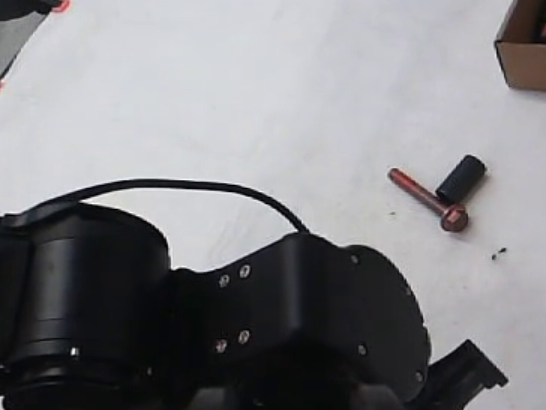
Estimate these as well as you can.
Question: I want to know how far the loose bolt at pixel (425,194) is from the camera.
Answer: Its depth is about 0.502 metres.

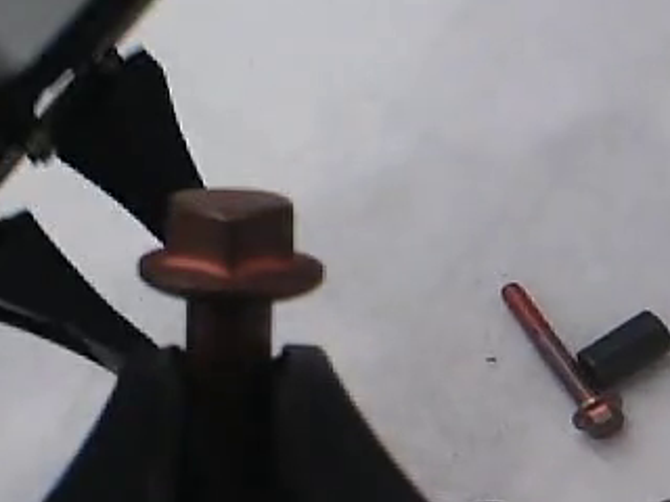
Question: I want to know how far the copper bolt at pixel (231,260) is from the camera.
Answer: Its depth is about 0.102 metres.

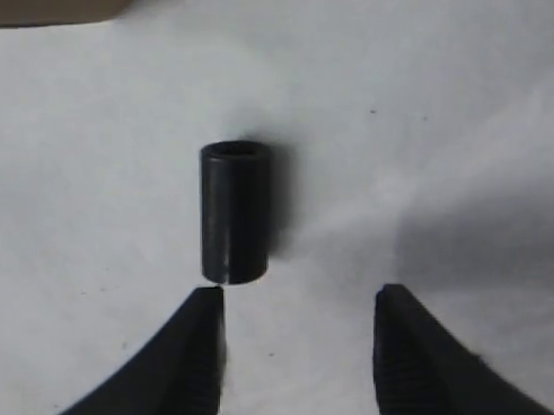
Question: I want to know how far the black sleeve at pixel (236,212) is from the camera.
Answer: Its depth is about 0.135 metres.

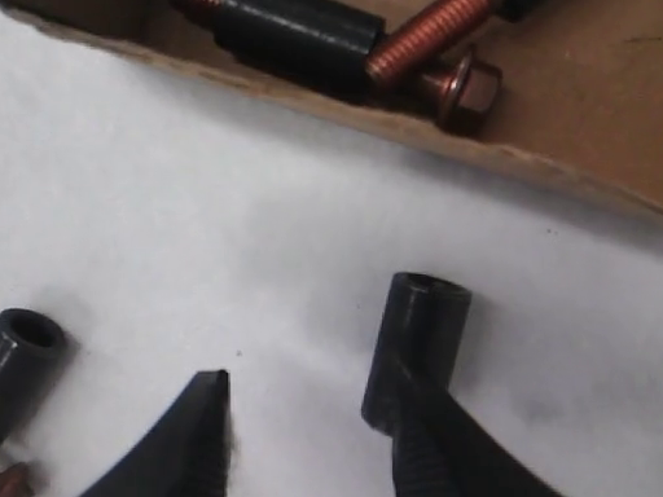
Question: I want to know how far the black sleeve at pixel (421,319) is from the camera.
Answer: Its depth is about 0.148 metres.

